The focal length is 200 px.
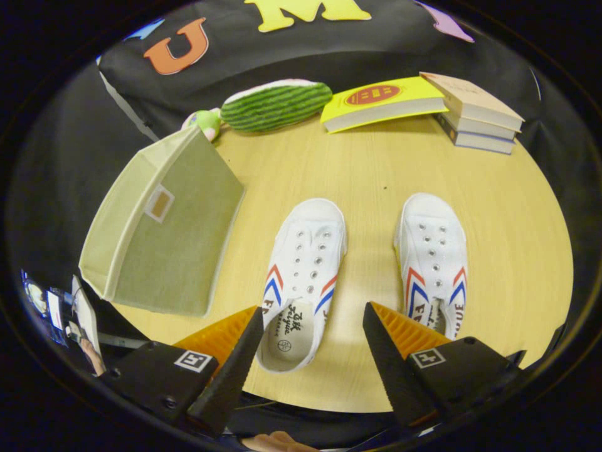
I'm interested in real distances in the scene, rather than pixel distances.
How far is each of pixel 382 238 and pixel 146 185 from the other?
45.0 centimetres

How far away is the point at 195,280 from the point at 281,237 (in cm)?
14.9

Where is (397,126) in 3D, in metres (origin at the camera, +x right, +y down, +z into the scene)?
(0.221, -0.267, 0.374)

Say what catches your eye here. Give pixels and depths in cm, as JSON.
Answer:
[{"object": "striped watermelon-pattern cushion", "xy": [275, 104], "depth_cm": 38.2}, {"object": "wooden table", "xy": [368, 169], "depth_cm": 31.8}]

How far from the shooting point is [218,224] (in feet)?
1.01

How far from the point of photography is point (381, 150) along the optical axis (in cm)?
34.0

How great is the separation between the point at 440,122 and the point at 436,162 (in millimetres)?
183

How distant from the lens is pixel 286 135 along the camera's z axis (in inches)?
17.82

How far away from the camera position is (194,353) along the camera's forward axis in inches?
2.61

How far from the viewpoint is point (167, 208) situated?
0.689 feet

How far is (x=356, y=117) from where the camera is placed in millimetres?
349

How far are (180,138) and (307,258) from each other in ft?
0.95

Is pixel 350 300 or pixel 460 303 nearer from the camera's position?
pixel 460 303

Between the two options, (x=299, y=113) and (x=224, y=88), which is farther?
(x=224, y=88)

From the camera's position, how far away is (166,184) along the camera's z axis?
0.20 m

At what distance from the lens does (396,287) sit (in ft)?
0.68

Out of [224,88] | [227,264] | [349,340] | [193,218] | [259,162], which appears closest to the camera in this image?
[349,340]

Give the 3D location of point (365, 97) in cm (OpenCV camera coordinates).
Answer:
(13.9, -33.1, 34.5)
